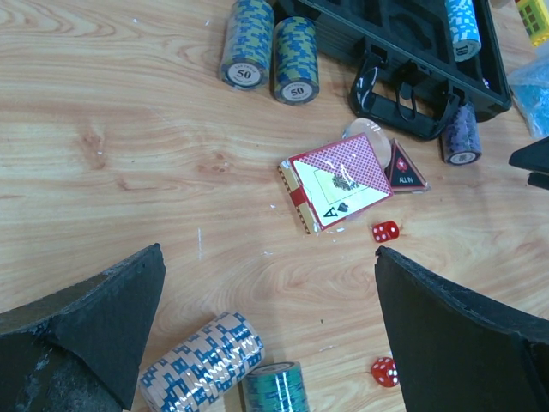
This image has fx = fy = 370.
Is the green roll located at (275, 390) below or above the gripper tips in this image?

In the image, the green roll located at (275, 390) is below the gripper tips.

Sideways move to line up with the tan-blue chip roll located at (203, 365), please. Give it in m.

Best guess: 0.037m to the left.

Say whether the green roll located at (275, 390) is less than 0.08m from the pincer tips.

No

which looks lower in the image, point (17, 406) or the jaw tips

In the image, point (17, 406) appears lower than the jaw tips.

